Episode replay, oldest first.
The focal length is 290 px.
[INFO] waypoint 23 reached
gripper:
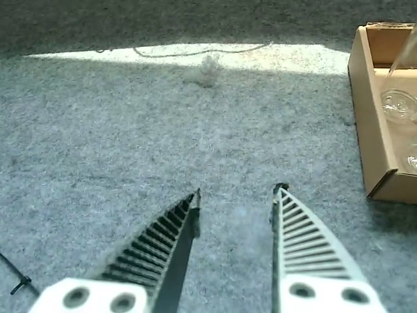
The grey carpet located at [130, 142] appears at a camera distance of 10 inches.
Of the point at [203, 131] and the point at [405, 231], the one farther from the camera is the point at [203, 131].
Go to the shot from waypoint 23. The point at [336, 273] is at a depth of 3 inches.
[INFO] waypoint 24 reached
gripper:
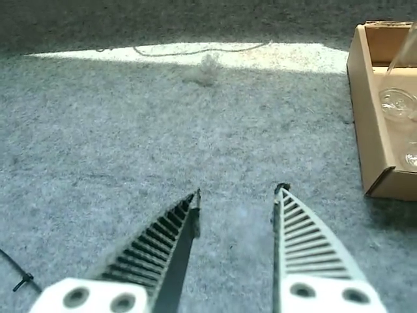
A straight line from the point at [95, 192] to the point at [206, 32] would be 9 inches long.
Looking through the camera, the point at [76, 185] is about 10 inches away.
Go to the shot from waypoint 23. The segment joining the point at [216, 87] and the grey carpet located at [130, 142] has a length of 4 inches.
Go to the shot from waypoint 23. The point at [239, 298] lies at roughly 7 inches from the camera.
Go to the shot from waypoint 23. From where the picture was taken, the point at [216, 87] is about 11 inches away.
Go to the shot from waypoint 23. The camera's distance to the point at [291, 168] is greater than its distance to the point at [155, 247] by 5 inches.
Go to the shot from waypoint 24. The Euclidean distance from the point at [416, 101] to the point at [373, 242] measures 6 inches.
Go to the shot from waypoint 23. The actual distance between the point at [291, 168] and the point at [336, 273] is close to 6 inches.
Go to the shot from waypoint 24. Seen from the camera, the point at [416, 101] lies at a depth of 10 inches.
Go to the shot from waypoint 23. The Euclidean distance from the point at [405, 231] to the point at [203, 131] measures 7 inches.
